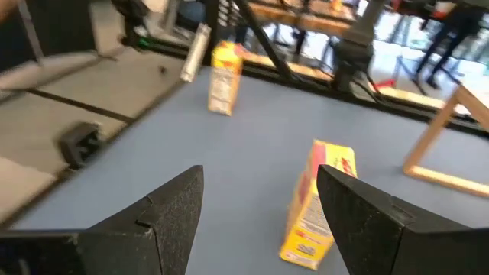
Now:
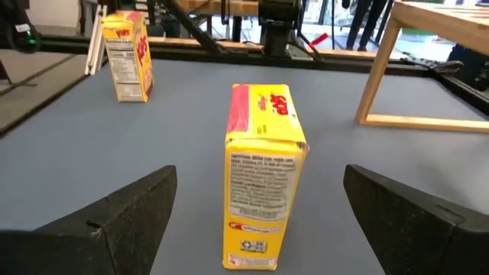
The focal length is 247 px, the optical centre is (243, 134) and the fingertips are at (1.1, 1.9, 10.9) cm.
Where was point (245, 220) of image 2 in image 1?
[307, 232]
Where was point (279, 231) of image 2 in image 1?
[326, 245]
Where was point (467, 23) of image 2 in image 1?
out of view
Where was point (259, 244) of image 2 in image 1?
[311, 249]
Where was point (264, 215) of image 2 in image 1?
[320, 231]
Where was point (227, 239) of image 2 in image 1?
[290, 240]
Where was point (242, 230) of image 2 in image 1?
[302, 237]
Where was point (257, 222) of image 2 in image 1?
[314, 235]
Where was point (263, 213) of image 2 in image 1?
[319, 230]
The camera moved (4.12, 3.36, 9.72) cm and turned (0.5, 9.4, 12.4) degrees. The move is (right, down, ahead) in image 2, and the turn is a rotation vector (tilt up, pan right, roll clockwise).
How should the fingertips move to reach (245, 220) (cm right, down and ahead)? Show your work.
Same point in image 1: (307, 232)
Lens distortion: small
With the camera's turn undone = (307, 232) rotated by (-0.5, -9.4, -12.4) degrees = (285, 220)
Parallax in x = 285 - 245 = 40 px
Pixels from centre = 285 - 243 = 42 px
Depth = (focal length * move right - pixels from centre * move ahead) / parallax = (247 * 4.12 - 42 * 9.72) / 40 = (1017.64 - 408.24) / 40 = 609.4 / 40 = 15.2 cm
Right of the camera = (x - centre x) * depth / focal length = (245 - 243) * 15.2 / 247 = 0.1 cm
Down from the camera = (y - centre y) * depth / focal length = (220 - 134) * 15.2 / 247 = 5.3 cm
From the fingertips = (right, down, depth) - fingertips = (0.1, 5.3, 15.2) - (1.1, 1.9, 10.9) = (-1.0, 3.4, 4.3) cm
Between the fingers? no
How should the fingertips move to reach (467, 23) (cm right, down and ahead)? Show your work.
Same point in image 1: out of view, so can't triangulate
Estimated depth ≈ 19.8 cm
Right of the camera ≈ 18.3 cm
Down from the camera ≈ -9.0 cm
From the fingertips = (right, down, depth) - fingertips = (18.3, -9.0, 19.8) - (1.1, 1.9, 10.9) = (17.2, -10.9, 8.9) cm
Between the fingers? no
